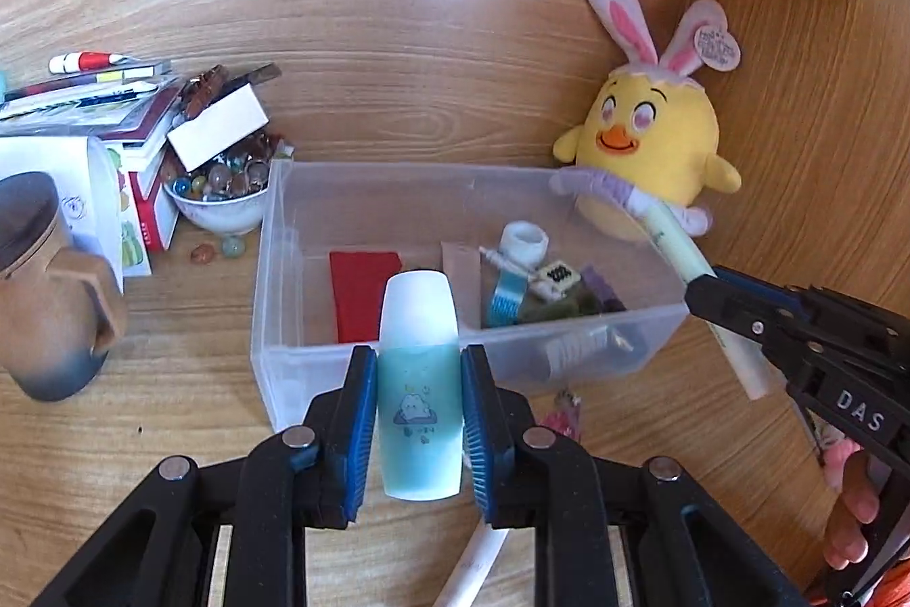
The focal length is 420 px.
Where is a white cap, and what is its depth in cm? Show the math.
Location: (417, 310)
Edges: (381, 311), (454, 305)
Size in pixels = √((454 − 381)² + (311 − 305)²) = 73 px
Actual size ≈ 2.3 cm
Distance from the camera = focal length × actual size ÷ size in pixels = 420 × 2.3 ÷ 73 = 13.2 cm
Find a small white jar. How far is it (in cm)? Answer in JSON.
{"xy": [523, 243], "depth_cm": 32.2}
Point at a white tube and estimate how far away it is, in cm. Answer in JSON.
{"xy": [469, 582], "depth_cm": 14.3}
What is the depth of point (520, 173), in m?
0.318
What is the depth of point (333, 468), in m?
0.071
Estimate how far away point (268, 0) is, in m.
0.277
